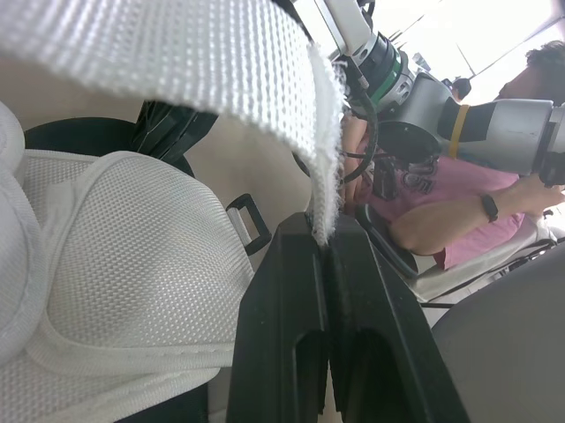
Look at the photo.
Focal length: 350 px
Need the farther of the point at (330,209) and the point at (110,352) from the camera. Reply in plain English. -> The point at (110,352) is the more distant one.
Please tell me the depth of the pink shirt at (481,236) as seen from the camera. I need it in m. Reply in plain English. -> Depth: 0.812 m.
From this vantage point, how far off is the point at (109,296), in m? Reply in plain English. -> About 0.105 m.
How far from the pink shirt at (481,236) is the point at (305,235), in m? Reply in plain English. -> Around 0.875 m.
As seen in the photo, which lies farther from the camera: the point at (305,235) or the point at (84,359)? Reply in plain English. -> The point at (84,359) is further.
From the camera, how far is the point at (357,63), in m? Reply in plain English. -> 0.257 m, roughly.
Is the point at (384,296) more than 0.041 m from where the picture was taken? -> yes
